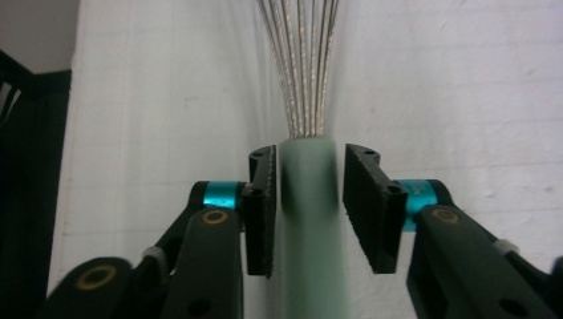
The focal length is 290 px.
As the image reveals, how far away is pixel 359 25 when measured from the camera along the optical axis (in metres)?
0.14

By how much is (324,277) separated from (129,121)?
113 mm

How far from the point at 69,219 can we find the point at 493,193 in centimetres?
18.7

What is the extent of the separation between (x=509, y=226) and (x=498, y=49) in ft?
0.28

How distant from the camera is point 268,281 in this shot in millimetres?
118

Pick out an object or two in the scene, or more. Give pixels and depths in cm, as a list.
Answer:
- handle (310, 265): 8.4 cm

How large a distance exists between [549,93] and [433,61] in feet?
0.18

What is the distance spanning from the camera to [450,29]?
14.2 cm

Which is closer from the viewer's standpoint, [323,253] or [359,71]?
[323,253]

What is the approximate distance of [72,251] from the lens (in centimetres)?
12.4

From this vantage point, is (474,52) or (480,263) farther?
(474,52)

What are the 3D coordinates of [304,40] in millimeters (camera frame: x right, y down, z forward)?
(8, -40, 97)

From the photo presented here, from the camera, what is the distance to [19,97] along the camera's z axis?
1.008 ft

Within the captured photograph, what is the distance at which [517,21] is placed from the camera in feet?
0.47

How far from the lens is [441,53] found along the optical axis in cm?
14.0

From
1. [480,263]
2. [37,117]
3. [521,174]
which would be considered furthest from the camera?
[37,117]

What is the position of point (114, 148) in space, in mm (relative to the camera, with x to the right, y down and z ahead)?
(-78, -5, 134)

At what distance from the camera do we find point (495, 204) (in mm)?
124
